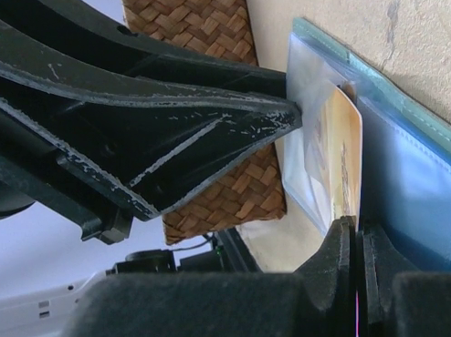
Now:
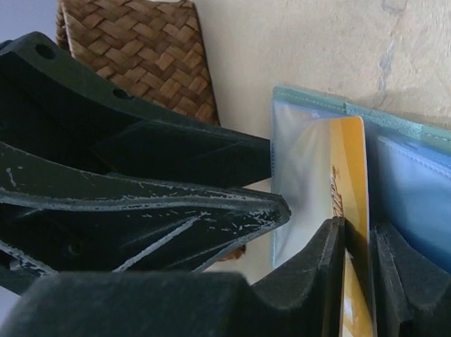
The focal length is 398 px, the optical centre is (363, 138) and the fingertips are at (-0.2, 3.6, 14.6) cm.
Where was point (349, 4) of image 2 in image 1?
out of view
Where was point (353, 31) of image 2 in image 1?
out of view
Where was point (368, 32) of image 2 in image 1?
out of view
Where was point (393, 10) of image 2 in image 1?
out of view
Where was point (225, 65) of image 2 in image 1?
[265, 27]
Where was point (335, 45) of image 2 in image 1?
out of view
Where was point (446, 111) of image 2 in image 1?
[450, 62]
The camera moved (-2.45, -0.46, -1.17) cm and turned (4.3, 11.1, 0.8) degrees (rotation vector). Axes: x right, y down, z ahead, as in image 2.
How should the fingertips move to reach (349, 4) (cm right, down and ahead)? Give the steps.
Same point in image 1: out of view, so can't triangulate
Estimated depth ≈ 15.6 cm
Right of the camera = (x − centre x) × depth / focal length = (349 − 363) × 15.6 / 398 = -0.5 cm
Down from the camera = (y − centre y) × depth / focal length = (4 − 138) × 15.6 / 398 = -5.3 cm
Offset = (right, down, depth) − fingertips = (-0.5, -5.3, 15.6) − (-0.2, 3.6, 14.6) = (-0.3, -8.9, 1.0) cm
Between the fingers? no
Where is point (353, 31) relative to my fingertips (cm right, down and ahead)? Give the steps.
Same point in image 1: out of view, so can't triangulate
Estimated depth ≈ 15.6 cm
Right of the camera = (x − centre x) × depth / focal length = (353 − 363) × 15.6 / 398 = -0.4 cm
Down from the camera = (y − centre y) × depth / focal length = (31 − 138) × 15.6 / 398 = -4.2 cm
Offset = (right, down, depth) − fingertips = (-0.4, -4.2, 15.6) − (-0.2, 3.6, 14.6) = (-0.2, -7.8, 1.0) cm
Between the fingers? no
